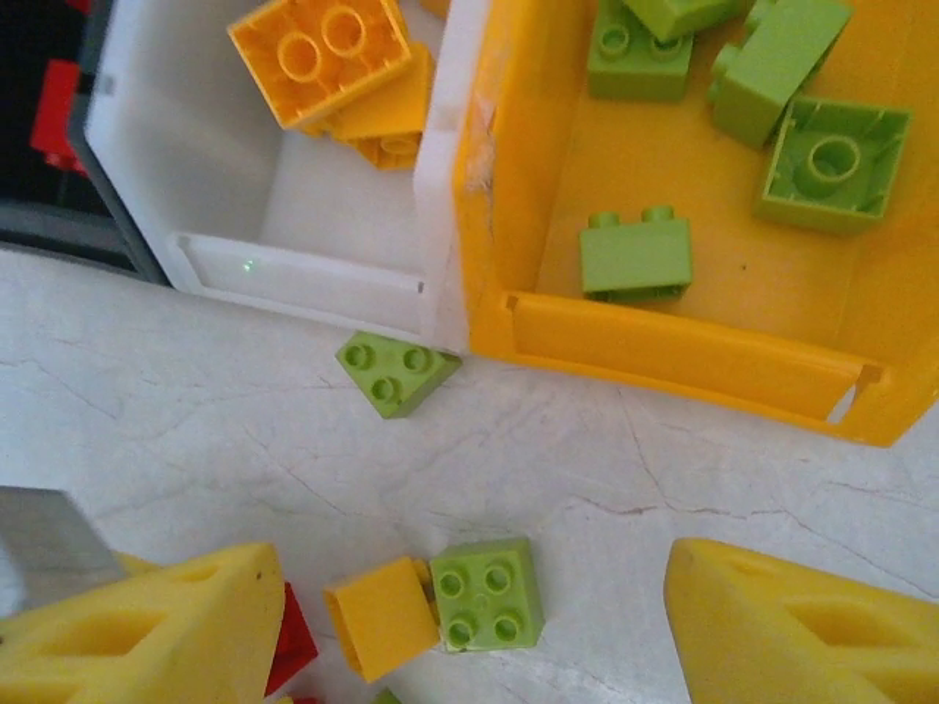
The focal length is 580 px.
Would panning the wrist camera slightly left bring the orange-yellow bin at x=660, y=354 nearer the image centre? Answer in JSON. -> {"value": "no"}
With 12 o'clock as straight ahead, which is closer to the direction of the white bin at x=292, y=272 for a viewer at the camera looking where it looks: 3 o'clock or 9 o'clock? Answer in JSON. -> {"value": "9 o'clock"}
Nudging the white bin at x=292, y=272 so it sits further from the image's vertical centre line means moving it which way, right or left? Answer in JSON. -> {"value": "left"}
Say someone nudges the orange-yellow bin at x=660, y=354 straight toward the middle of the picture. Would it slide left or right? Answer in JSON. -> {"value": "left"}
